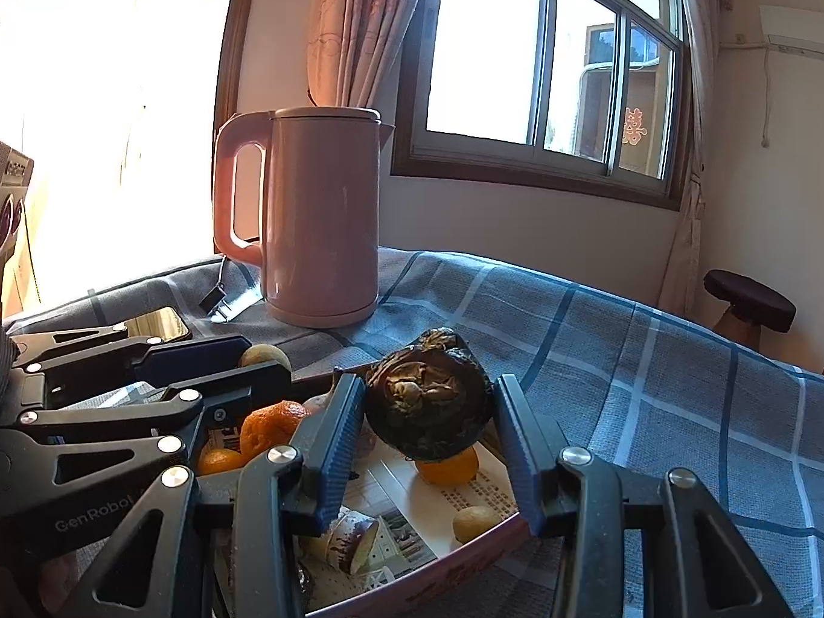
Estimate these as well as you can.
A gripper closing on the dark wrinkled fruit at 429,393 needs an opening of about 4.0 cm.
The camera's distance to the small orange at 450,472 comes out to 20.4 cm.
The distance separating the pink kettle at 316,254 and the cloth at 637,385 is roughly 34.6 cm.
